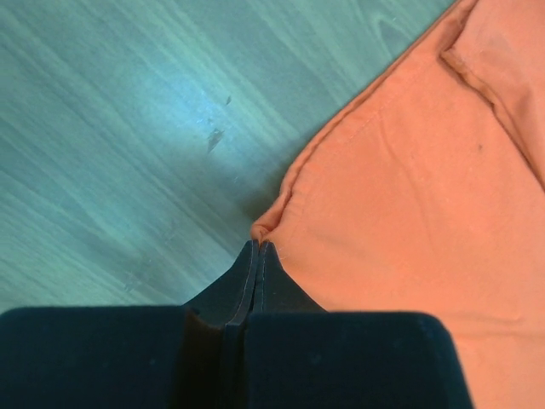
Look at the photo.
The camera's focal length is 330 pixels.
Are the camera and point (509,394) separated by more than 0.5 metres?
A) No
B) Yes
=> A)
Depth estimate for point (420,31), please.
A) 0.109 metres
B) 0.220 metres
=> B)
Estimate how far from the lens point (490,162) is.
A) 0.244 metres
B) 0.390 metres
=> A)
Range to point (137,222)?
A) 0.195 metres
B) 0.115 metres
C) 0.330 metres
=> A)
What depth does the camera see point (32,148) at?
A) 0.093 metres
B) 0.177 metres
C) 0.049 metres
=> B)
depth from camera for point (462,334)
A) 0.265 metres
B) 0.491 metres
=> A)
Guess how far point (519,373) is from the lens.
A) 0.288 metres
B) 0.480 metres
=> A)
